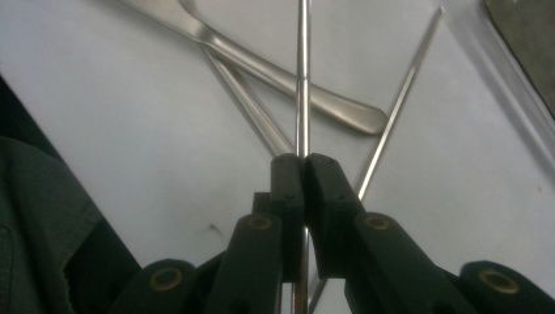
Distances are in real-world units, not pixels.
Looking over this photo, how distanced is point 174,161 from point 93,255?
0.100 metres

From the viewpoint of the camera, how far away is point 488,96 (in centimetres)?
17.4

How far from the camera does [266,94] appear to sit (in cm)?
16.5

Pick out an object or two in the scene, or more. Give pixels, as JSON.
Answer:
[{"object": "thin steel chopstick", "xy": [301, 79]}]

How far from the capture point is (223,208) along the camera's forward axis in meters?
0.163

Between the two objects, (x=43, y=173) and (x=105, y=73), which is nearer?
(x=105, y=73)

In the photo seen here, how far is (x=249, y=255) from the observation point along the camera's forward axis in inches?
2.23

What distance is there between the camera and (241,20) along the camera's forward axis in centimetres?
16.4

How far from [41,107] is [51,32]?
0.043 m

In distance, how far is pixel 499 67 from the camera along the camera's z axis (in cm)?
17.5

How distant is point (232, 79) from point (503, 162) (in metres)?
0.172

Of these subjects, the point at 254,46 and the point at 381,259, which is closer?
the point at 381,259

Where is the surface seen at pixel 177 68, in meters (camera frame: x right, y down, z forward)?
(-0.057, -0.050, 0.161)

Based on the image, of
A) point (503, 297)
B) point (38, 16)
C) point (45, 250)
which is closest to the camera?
point (503, 297)

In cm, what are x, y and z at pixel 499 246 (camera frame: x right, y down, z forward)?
(13.7, 5.5, 17.4)

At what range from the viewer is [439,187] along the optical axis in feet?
0.564

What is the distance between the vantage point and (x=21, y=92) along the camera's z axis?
0.155 m

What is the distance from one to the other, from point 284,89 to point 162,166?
3.20 inches
